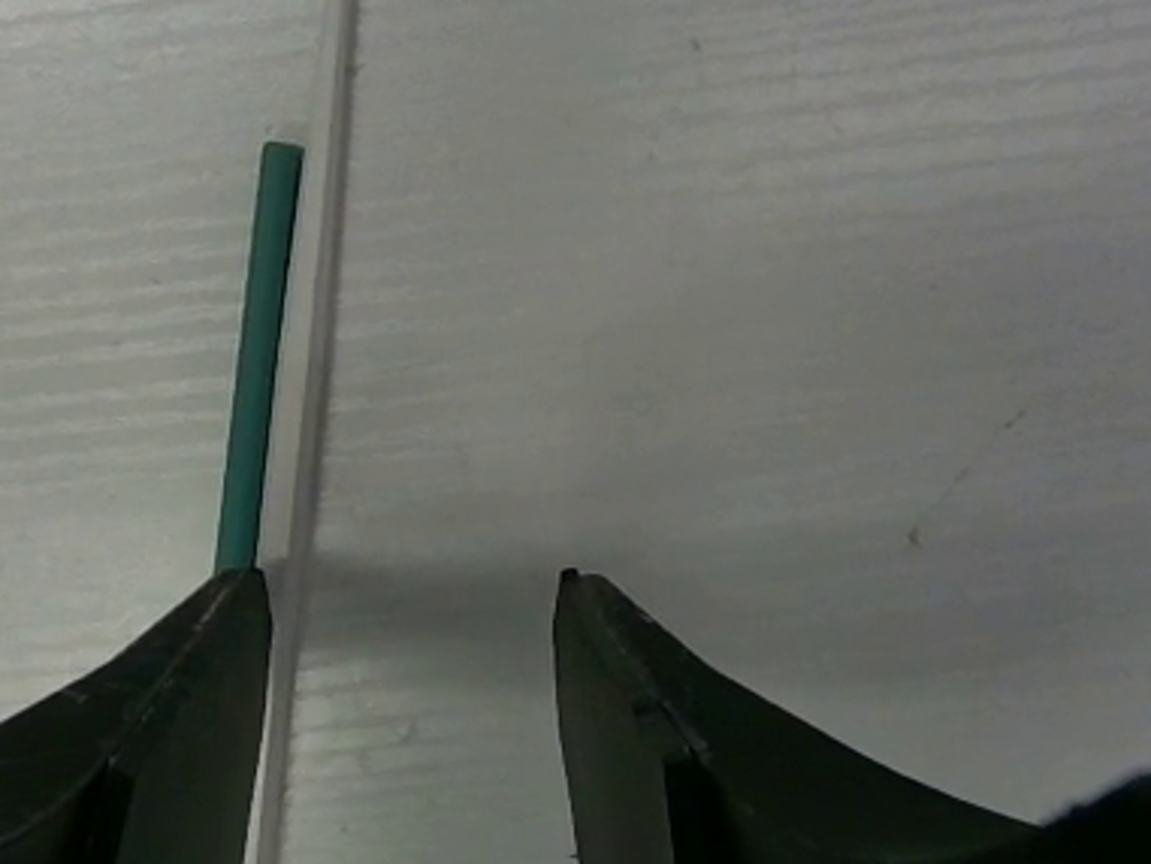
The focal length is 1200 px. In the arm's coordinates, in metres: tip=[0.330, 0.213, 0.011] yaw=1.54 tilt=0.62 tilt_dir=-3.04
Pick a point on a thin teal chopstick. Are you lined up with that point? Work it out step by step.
Thin teal chopstick: at (279, 179)
Going straight down, the gripper lands at: (413, 576)
Error right in the picture ≈ -0.016 m
Error up in the picture ≈ 0.051 m
Picture right, in the arm's axes = (cos(yaw), sin(yaw)) = (cos(1.54), sin(1.54)) = (0.031, 1.000)
Picture up, in the arm's axes = (-sin(yaw), cos(yaw)) = (-1.000, 0.031)
Move = error right × picture right + error up × picture up = -0.016 × (0.031, 1.000) + 0.051 × (-1.000, 0.031) = (-0.051, -0.014) m
Target = tip + move = (0.330, 0.213) + (-0.051, -0.014) = (0.279, 0.199) m
Length of the move = √((-0.051)² + (-0.014)²) = 0.053 m
Lined up (within 0.02 m)? 0.053 ≥ 0.02, so no
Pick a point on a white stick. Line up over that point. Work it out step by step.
White stick: at (300, 409)
Going straight down, the gripper lands at: (413, 576)
Error right in the picture ≈ -0.014 m
Error up in the picture ≈ 0.023 m
Picture right, in the arm's axes = (cos(yaw), sin(yaw)) = (cos(1.54), sin(1.54)) = (0.031, 1.000)
Picture up, in the arm's axes = (-sin(yaw), cos(yaw)) = (-1.000, 0.031)
Move = error right × picture right + error up × picture up = -0.014 × (0.031, 1.000) + 0.023 × (-1.000, 0.031) = (-0.023, -0.013) m
Target = tip + move = (0.330, 0.213) + (-0.023, -0.013) = (0.307, 0.200) m
Length of the move = √((-0.023)² + (-0.013)²) = 0.026 m
Lined up to begin with (within 0.02 m)? 0.026 ≥ 0.02, so no
